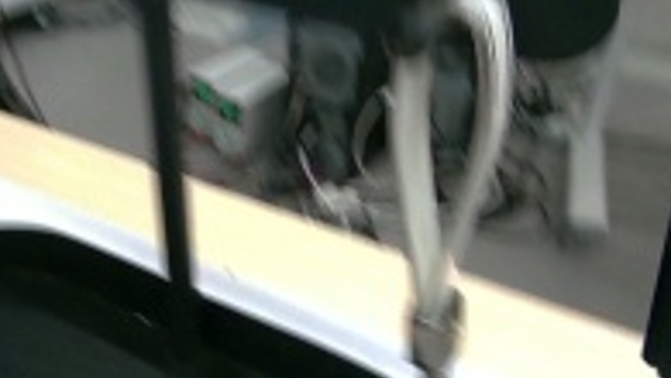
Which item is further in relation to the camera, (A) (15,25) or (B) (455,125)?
(A) (15,25)

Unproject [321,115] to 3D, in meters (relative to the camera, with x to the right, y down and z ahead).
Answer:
(-0.034, -0.154, 1.581)

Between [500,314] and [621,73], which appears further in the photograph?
[621,73]

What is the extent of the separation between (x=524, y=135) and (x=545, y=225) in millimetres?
361

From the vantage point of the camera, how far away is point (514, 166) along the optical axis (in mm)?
1799

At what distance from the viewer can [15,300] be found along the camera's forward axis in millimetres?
326

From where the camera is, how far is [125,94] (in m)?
1.919

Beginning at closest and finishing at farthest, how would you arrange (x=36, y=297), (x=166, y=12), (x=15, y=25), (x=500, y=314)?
(x=166, y=12) → (x=36, y=297) → (x=500, y=314) → (x=15, y=25)

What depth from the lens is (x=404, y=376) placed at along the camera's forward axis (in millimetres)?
296

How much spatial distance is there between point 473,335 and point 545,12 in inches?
9.15

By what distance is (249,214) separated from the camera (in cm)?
43.4

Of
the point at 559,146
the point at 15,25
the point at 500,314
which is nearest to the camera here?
the point at 500,314

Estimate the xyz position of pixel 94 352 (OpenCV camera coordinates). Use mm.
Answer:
(-102, 70, 306)

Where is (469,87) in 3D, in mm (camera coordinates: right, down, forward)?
(275, -215, 1656)

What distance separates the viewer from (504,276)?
1481 millimetres

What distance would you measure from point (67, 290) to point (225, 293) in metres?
0.077

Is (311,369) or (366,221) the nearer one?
(311,369)

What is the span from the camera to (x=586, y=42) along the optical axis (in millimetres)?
159

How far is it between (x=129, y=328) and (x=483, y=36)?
8.80 inches

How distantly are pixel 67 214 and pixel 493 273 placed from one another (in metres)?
1.185

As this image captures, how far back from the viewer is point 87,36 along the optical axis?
7.364ft

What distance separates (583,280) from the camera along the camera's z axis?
4.868 ft
